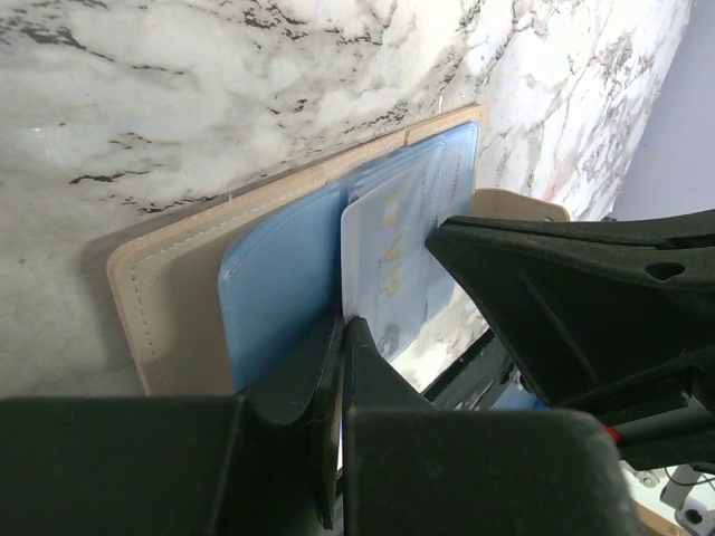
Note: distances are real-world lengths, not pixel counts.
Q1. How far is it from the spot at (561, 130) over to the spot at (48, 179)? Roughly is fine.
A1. 12 in

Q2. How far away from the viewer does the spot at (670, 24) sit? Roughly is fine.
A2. 18 in

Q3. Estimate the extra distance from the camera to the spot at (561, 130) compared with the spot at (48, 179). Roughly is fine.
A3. 9 in

